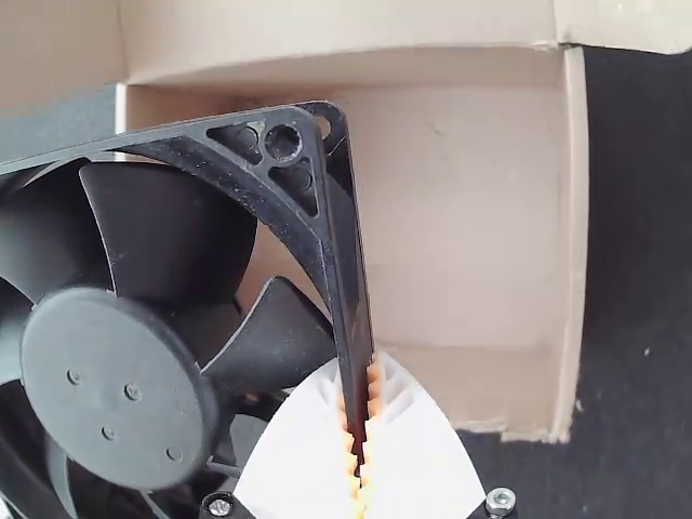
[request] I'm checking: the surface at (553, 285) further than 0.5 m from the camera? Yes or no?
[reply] no
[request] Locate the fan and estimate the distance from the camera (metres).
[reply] (163, 346), 0.143 m
